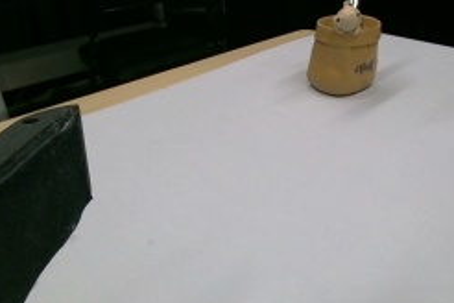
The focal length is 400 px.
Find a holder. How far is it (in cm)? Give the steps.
Pixel: (342, 56)
Edge pixels: (312, 51), (377, 58)
Span in pixels = √((377 - 312)² + (58 - 51)²) = 65 px
Actual span ≈ 7.5 cm
Depth = focal length × actual span / span in pixels = 400 × 7.5 / 65 = 46.2 cm
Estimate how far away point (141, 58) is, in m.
1.309
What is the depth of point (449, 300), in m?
0.226
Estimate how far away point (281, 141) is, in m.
0.389
